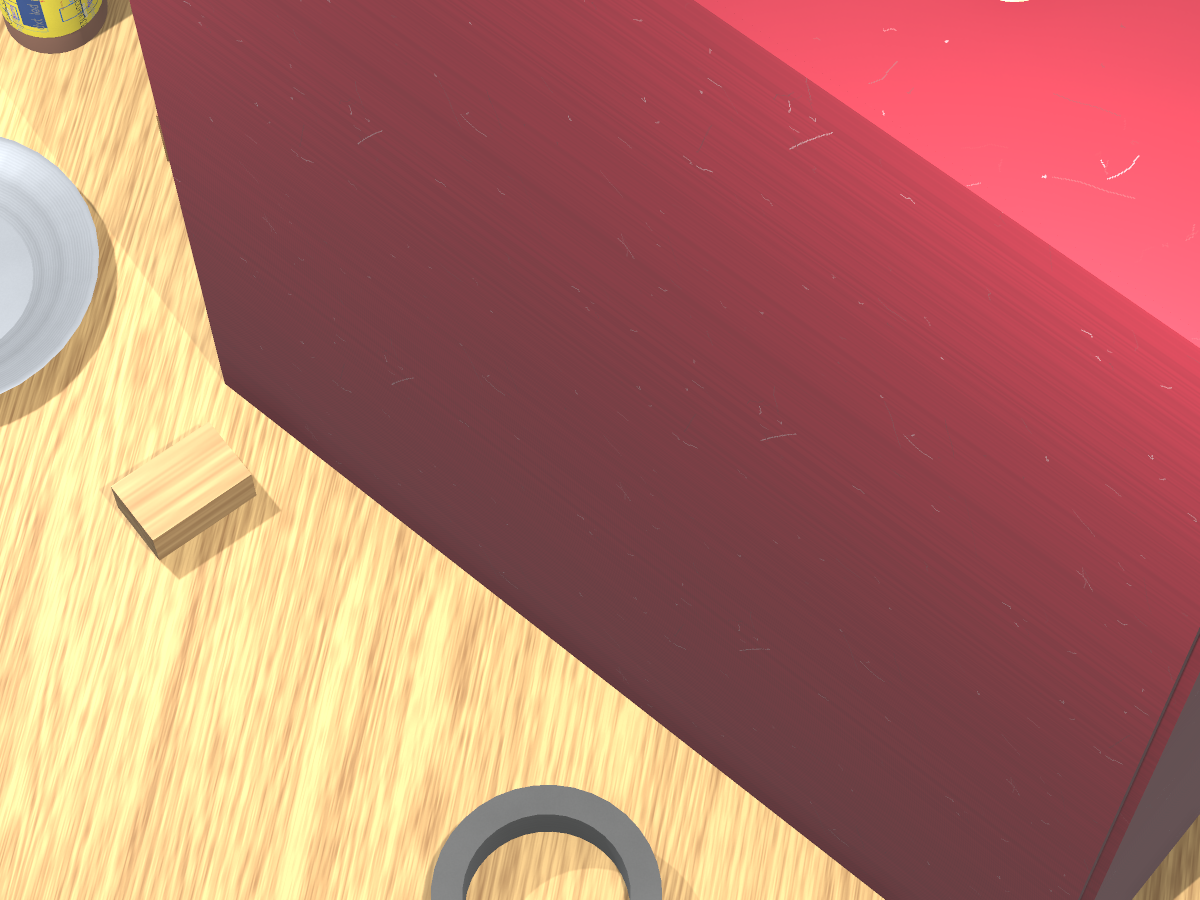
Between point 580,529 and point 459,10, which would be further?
point 580,529

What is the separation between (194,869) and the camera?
1378 millimetres

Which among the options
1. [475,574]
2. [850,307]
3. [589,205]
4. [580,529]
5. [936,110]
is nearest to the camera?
[936,110]

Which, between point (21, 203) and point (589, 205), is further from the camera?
point (21, 203)

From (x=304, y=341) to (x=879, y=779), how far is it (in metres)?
0.329

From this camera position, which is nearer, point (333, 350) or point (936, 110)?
point (936, 110)

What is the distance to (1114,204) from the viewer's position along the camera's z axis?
0.850m

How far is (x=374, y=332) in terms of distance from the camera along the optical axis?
1285 millimetres

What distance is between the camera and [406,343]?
126.7 cm

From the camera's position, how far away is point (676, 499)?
118.5cm

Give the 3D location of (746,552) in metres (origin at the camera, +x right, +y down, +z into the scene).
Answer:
(0.058, 0.040, 1.175)

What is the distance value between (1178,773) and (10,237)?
2.234 ft

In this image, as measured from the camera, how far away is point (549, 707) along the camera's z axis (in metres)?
1.413

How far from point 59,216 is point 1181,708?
2.361ft

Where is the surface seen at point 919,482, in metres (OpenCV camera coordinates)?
(0.109, 0.011, 1.018)

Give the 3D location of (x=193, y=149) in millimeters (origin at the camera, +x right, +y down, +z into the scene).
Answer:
(-173, -128, 1273)

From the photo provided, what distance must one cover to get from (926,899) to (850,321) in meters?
0.443

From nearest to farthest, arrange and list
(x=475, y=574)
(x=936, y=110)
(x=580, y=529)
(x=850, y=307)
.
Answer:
(x=936, y=110), (x=850, y=307), (x=580, y=529), (x=475, y=574)

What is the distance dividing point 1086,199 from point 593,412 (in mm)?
360

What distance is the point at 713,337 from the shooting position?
1047 mm

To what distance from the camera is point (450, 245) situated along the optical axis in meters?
1.153

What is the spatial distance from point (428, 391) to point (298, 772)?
0.217 meters

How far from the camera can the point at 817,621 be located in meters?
1.176
